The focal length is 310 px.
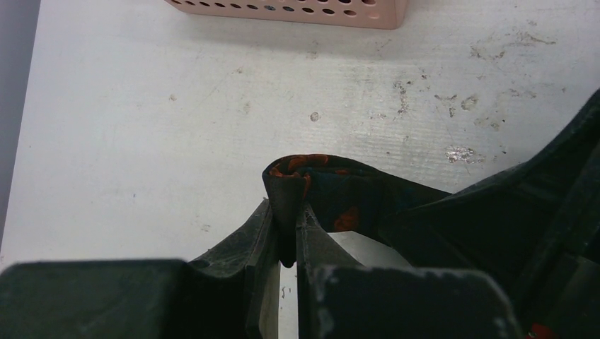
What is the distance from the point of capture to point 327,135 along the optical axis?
0.717 feet

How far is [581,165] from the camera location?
98mm

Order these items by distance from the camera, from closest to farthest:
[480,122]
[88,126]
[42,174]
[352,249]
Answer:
[480,122] < [352,249] < [88,126] < [42,174]

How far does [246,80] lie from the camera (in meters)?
0.25

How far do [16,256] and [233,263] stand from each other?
0.42 meters

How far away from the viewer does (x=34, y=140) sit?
350mm

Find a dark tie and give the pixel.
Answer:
(332, 191)

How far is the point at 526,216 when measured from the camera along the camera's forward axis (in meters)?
0.11

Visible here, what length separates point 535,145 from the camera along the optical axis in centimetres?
17.2

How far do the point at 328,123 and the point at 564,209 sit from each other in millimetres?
147

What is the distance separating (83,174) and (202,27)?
19.5 cm

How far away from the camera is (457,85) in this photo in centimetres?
18.9

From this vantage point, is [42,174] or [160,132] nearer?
[160,132]

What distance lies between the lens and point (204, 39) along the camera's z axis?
0.27 meters

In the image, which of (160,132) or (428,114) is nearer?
(428,114)

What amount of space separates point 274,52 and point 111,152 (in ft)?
0.63

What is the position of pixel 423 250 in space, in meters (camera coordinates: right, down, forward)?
(0.065, 0.040, 0.157)

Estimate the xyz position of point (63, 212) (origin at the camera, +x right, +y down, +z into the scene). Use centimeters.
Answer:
(-25.1, 4.2, 32.4)
